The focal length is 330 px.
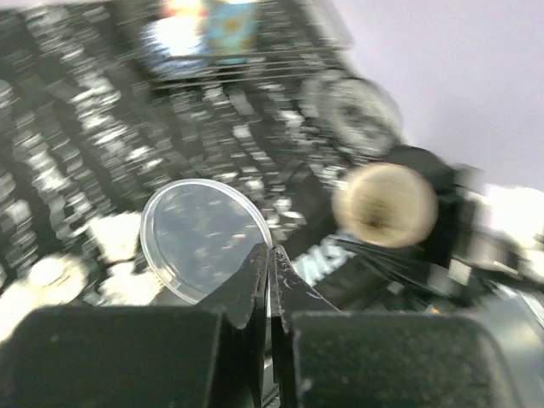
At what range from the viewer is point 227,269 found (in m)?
0.16

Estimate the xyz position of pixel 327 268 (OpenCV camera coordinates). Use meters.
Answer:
(0.097, 0.113, 0.586)

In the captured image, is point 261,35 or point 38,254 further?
point 261,35

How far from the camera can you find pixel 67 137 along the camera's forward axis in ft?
1.63

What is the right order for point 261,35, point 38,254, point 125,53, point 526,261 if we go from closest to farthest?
point 526,261, point 38,254, point 125,53, point 261,35

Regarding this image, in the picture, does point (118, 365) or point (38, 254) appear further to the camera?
point (38, 254)

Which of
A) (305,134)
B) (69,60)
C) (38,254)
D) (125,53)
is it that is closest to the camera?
(38,254)

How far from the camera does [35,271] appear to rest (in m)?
0.42

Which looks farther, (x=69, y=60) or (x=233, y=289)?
(x=69, y=60)

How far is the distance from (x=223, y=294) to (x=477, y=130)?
2.726 ft

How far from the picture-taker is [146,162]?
531 mm

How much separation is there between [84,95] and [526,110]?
2.695 ft

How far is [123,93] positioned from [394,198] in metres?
0.50

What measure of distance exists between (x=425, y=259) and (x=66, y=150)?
50.0 centimetres

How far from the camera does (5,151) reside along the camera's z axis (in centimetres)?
45.6

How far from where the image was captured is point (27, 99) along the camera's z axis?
0.49 meters

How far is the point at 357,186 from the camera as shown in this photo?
262 mm

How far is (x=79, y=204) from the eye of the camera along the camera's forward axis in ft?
1.54

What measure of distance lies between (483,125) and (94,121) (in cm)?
77.6

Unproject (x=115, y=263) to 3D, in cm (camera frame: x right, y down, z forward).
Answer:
(-21.6, 8.3, 45.8)

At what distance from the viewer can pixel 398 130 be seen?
0.82 m

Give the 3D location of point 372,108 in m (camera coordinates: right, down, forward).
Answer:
(0.240, -0.229, 0.796)

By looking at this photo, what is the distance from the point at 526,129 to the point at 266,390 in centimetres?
81.9
